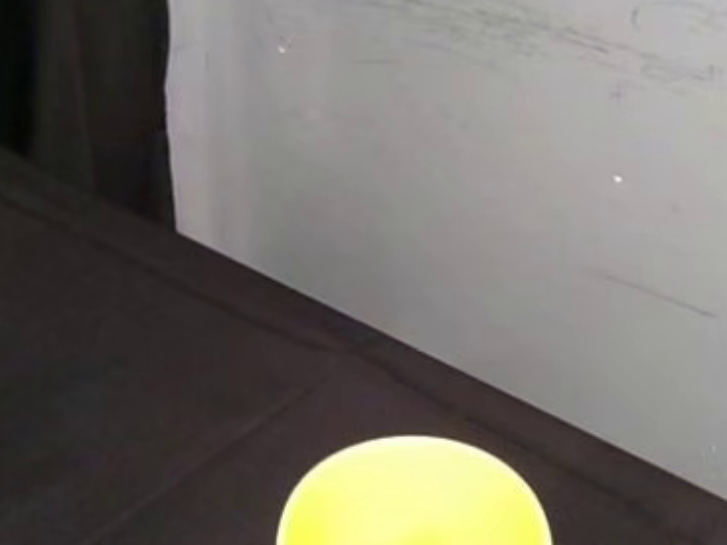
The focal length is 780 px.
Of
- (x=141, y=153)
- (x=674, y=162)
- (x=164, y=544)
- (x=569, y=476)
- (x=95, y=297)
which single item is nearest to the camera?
(x=164, y=544)

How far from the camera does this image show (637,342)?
2.263ft

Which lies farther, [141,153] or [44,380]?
[141,153]

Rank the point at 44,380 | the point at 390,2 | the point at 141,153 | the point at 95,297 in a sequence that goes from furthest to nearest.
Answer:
the point at 141,153
the point at 390,2
the point at 95,297
the point at 44,380

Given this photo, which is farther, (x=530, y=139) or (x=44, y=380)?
(x=530, y=139)

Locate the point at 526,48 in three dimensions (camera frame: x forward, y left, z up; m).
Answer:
(0.666, -0.136, 0.187)

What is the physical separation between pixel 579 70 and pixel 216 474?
0.438 meters

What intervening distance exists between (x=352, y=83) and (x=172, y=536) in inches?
21.59

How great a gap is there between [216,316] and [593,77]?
355 mm

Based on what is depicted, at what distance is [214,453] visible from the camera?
0.416 m

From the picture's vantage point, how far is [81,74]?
0.862 meters

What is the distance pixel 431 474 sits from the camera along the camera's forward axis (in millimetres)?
175

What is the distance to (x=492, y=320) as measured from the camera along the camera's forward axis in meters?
0.794

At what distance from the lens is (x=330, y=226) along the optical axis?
2.966 ft

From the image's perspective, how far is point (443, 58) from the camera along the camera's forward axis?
2.374 ft

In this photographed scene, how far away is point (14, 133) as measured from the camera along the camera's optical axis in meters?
0.861

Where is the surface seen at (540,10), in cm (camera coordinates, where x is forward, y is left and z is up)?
(64.5, -14.3, 21.1)

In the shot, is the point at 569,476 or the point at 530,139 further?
the point at 530,139

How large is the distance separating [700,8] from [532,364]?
0.358m

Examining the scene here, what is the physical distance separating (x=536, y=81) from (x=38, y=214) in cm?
43.2

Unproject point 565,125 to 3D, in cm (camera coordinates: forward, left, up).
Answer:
(66.4, -17.0, 12.3)

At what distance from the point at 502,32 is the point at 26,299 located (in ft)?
1.436

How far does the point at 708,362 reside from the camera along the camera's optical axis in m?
0.650
